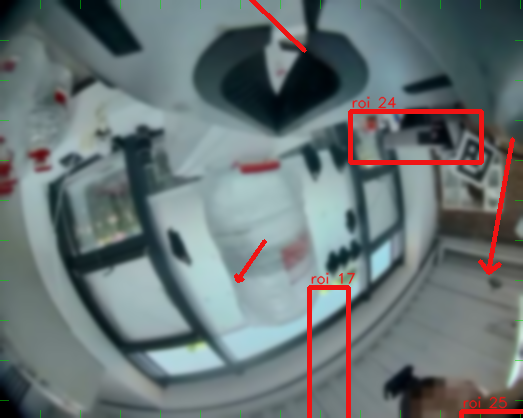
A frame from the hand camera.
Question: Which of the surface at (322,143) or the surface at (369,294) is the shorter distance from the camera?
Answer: the surface at (322,143)

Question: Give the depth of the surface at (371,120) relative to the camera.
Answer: 127.8 cm

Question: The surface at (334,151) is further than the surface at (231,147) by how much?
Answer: 90.9 cm

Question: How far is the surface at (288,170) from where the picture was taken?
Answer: 34.3 cm

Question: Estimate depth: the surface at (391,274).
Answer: 157.3 cm

